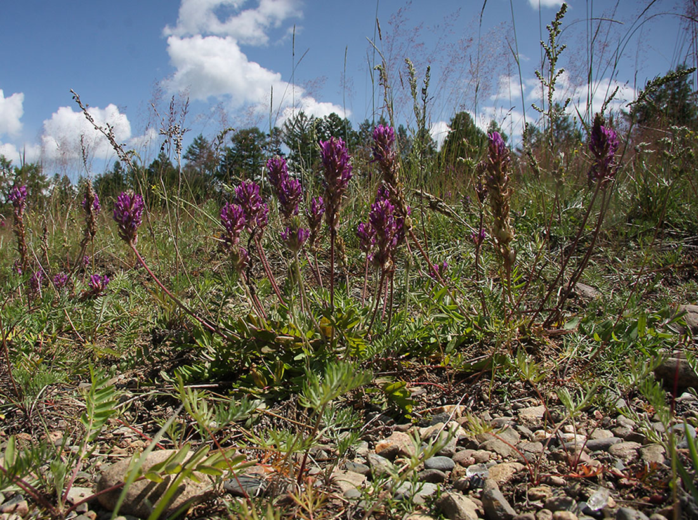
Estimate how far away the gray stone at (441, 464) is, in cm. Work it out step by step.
Edges: (424, 461), (454, 466)
Physical size ≈ 2.3 cm
Apparent size = sqrt((454 - 424)^2 + (466 - 461)^2) = 30 px
Focal length ≈ 560 px
Depth = focal length * physical size / apparent size = 560 * 2.3 / 30 = 42.9 cm
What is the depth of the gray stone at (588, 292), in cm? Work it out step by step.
Edges: (574, 287), (599, 296)
Physical size ≈ 3.4 cm
Apparent size = sqrt((599 - 574)^2 + (296 - 287)^2) = 27 px
Depth = focal length * physical size / apparent size = 560 * 3.4 / 27 = 70.5 cm
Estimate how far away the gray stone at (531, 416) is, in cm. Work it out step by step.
Edges: (518, 415), (543, 415)
Physical size ≈ 2.1 cm
Apparent size = 543 - 518 = 25 px
Depth = focal length * physical size / apparent size = 560 * 2.1 / 25 = 47.0 cm
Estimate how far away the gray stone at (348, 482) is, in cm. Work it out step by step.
Edges: (330, 478), (365, 479)
Physical size ≈ 2.5 cm
Apparent size = sqrt((365 - 330)^2 + (479 - 478)^2) = 35 px
Depth = focal length * physical size / apparent size = 560 * 2.5 / 35 = 40.0 cm
